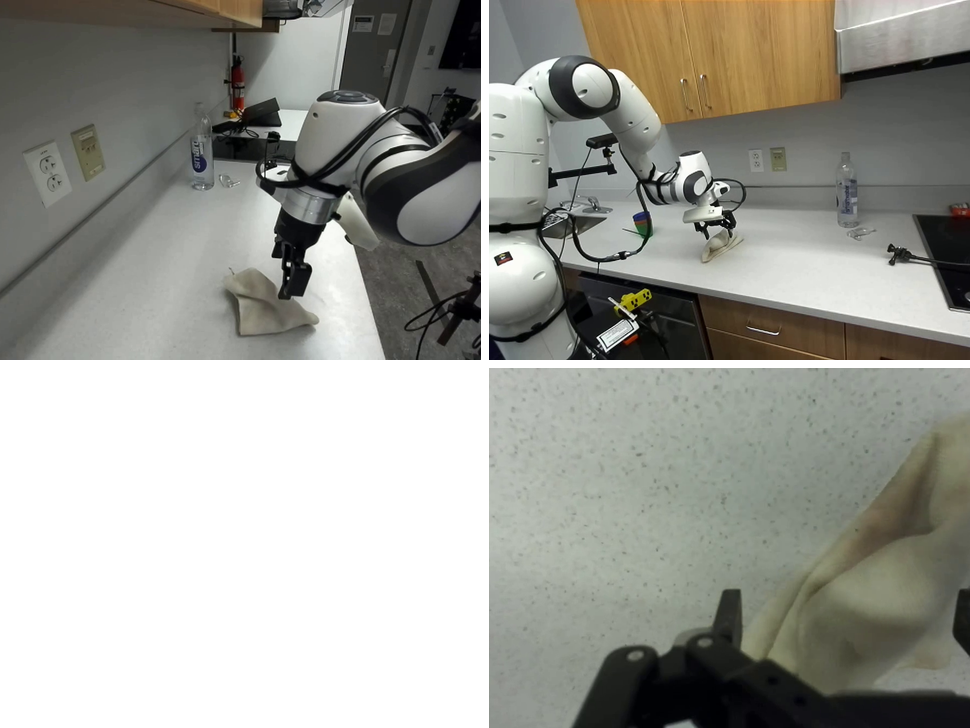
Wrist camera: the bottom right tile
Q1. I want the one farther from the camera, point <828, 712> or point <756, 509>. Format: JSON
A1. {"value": "point <756, 509>"}

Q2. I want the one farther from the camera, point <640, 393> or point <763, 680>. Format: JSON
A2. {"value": "point <640, 393>"}

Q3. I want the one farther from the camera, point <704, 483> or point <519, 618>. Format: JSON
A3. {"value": "point <519, 618>"}

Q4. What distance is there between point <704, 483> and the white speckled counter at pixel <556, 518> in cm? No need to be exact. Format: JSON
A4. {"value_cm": 10}

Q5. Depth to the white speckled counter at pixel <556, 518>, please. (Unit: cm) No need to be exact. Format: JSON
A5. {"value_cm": 25}

